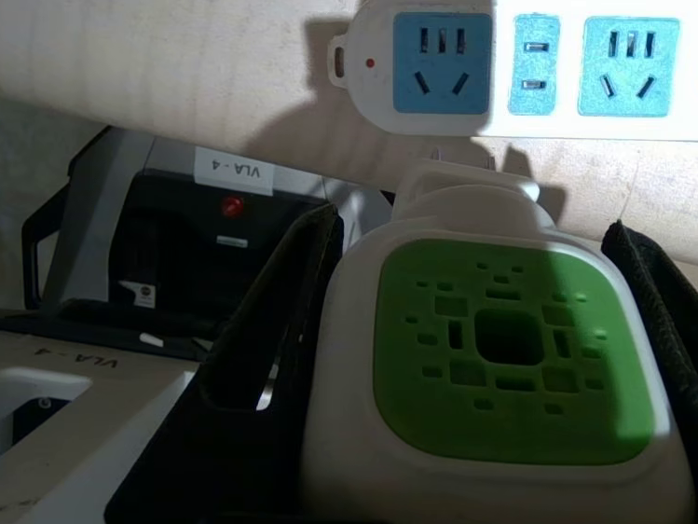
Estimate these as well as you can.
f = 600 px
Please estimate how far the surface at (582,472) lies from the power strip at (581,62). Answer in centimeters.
16.4 centimeters
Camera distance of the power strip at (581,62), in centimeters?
19.6 centimeters
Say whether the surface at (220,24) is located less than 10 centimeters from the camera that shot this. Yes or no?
no
